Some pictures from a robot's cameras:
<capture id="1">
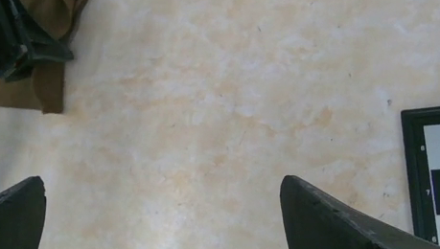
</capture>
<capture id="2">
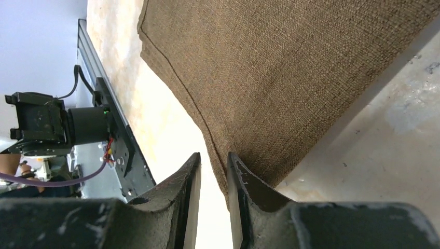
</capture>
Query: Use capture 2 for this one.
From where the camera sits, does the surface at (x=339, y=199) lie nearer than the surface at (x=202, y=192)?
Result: yes
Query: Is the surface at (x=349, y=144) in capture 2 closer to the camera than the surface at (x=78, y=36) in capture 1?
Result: yes
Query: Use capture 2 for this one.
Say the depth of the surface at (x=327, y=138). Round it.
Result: around 0.12 meters
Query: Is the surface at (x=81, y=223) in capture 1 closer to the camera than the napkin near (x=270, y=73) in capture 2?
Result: no
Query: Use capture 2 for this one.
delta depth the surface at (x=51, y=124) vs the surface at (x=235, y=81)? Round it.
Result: around 0.16 meters
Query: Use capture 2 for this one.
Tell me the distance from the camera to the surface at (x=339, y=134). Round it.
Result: around 0.11 meters
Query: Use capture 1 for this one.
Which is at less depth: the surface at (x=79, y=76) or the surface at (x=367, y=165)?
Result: the surface at (x=367, y=165)
